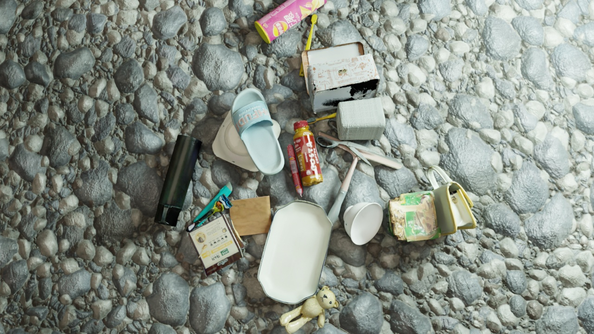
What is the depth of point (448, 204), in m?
1.031
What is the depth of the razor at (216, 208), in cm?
114.4
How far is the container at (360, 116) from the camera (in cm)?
113.4
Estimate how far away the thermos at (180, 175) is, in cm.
114.1
